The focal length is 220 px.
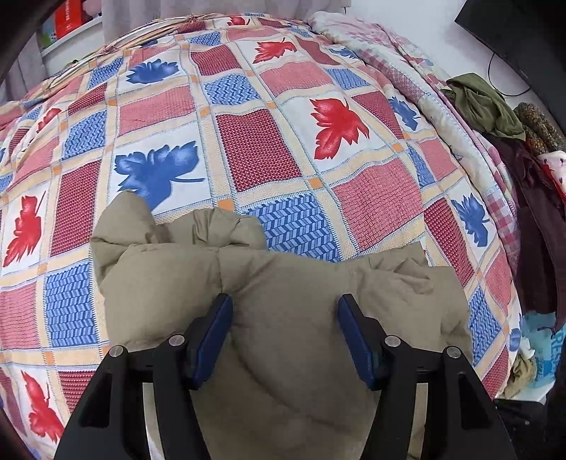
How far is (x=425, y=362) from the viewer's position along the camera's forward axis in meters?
0.063

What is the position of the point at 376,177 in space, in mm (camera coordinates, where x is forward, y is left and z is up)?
(280, -128, 91)

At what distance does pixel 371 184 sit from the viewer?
276 millimetres

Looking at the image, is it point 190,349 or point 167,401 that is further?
point 190,349

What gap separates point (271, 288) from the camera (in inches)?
4.90

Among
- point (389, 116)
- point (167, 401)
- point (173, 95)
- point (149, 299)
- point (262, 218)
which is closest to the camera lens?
point (167, 401)

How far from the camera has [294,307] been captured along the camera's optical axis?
0.405 feet

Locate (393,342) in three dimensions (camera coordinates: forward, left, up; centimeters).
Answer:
(7.4, -4.4, -4.1)

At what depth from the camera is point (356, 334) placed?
88 mm

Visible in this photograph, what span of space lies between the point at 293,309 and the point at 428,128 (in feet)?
1.798

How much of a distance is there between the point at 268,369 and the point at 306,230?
162mm

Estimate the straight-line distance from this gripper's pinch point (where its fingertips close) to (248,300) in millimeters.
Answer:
22

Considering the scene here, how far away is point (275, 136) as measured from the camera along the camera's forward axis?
0.998 feet

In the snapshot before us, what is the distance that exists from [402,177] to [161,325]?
0.335 metres

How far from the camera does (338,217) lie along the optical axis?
261mm

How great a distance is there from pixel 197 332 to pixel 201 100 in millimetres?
370

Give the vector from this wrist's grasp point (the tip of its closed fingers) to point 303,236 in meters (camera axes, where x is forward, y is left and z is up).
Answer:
(0.112, -0.021, 0.041)

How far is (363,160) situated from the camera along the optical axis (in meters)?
0.289

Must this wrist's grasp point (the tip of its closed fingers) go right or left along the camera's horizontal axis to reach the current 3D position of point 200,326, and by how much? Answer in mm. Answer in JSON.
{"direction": "left", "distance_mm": 36}

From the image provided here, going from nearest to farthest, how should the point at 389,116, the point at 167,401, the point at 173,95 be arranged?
the point at 167,401, the point at 173,95, the point at 389,116

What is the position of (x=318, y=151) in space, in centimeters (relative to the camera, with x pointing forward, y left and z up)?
(29.9, -4.9, 13.3)

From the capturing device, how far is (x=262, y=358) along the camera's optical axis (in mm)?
118

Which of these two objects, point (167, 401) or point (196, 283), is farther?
point (196, 283)

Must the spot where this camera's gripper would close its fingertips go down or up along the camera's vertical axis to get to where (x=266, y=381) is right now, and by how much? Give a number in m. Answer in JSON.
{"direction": "down", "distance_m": 0.053}

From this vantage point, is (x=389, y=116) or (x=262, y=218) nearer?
(x=262, y=218)

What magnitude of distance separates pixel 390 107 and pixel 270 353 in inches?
18.89

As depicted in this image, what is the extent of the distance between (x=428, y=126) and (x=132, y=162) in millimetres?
630
